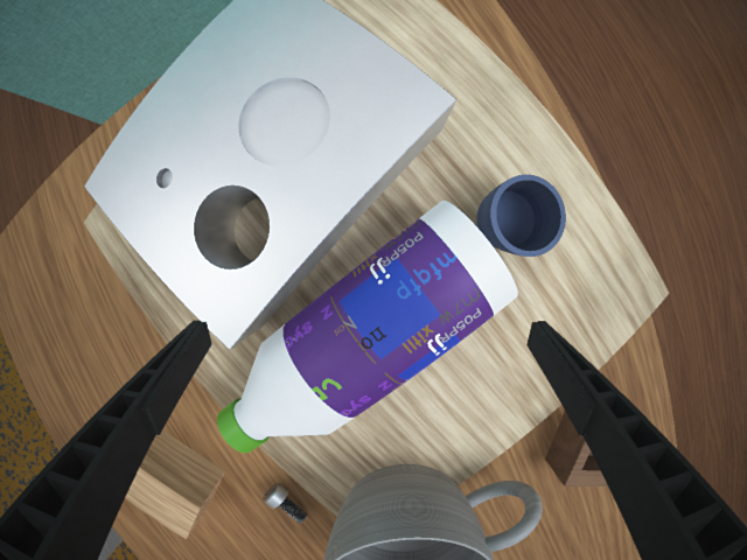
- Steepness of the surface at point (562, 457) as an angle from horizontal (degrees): 90
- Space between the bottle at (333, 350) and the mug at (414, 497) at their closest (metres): 0.05
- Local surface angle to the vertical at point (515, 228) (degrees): 90
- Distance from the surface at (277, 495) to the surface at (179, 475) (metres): 0.07
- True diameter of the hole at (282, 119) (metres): 0.04
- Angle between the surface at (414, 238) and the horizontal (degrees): 55
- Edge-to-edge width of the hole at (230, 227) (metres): 0.04
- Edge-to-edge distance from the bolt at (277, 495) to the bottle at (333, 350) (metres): 0.05
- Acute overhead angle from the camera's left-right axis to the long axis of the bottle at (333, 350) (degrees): 38
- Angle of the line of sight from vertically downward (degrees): 6
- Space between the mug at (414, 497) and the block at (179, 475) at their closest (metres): 0.08
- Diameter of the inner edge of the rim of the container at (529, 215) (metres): 0.04
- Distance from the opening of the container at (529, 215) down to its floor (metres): 0.03
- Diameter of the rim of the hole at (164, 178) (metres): 0.01
